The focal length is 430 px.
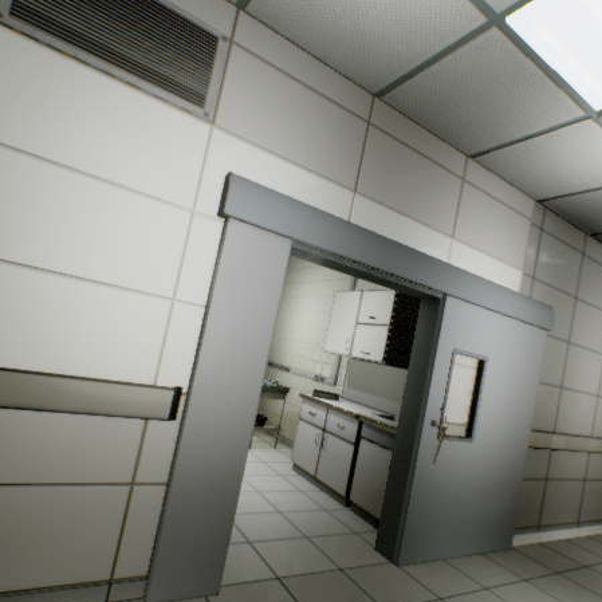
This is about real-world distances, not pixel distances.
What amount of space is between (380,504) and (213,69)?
11.7 ft

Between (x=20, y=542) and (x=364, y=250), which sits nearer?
(x=20, y=542)

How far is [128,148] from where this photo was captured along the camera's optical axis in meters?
2.33

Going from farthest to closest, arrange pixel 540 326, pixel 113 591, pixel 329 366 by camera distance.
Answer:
pixel 329 366 > pixel 540 326 > pixel 113 591

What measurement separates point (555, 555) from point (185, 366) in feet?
13.0

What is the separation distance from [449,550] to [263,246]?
114 inches

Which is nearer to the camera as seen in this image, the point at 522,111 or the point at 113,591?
the point at 113,591

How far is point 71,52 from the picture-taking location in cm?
222

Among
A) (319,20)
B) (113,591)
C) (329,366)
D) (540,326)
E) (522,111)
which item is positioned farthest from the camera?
(329,366)

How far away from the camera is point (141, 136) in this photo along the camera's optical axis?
236cm

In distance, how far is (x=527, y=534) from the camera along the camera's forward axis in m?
3.95

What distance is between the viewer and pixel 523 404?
149 inches

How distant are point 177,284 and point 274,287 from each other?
54 cm

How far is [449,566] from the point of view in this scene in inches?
126

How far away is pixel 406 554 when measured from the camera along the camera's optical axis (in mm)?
3105

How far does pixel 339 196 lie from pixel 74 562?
8.39 feet

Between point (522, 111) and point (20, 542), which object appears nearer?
point (20, 542)

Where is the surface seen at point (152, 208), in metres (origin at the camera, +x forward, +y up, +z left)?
(2.38, 0.47, 0.76)

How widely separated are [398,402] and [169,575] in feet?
9.70

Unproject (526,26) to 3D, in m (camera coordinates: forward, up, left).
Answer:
(2.16, 1.37, -1.14)

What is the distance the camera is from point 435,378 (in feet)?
10.6

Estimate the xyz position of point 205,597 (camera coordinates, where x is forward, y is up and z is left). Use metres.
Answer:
(2.38, -1.69, 0.53)

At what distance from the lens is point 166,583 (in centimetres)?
230
